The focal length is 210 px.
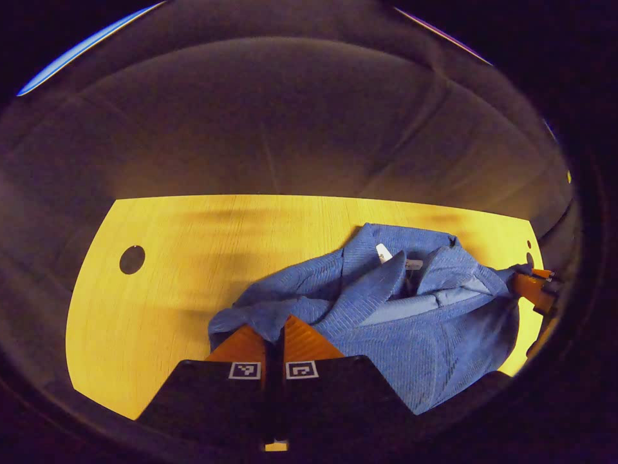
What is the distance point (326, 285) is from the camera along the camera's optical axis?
0.18 m

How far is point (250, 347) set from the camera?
0.09 meters

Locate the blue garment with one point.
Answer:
(412, 322)

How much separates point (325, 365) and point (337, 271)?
12.2 centimetres

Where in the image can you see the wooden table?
[168, 270]

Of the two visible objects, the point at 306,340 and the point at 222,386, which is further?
the point at 306,340

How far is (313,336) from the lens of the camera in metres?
0.10

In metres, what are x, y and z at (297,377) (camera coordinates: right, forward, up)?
(-0.001, 0.062, -0.064)

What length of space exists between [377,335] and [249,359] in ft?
0.39

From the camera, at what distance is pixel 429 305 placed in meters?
0.17

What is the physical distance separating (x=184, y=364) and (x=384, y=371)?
0.516 ft

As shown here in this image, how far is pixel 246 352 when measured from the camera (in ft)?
0.27

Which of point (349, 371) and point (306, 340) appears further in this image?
point (306, 340)

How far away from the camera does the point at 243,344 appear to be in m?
0.09

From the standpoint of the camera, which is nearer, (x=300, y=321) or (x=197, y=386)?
(x=197, y=386)

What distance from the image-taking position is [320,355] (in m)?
0.08

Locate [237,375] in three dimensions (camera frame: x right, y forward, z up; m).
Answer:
(-0.025, 0.059, -0.064)

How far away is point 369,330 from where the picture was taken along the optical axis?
0.15 meters

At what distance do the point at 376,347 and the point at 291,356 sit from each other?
10.1 cm
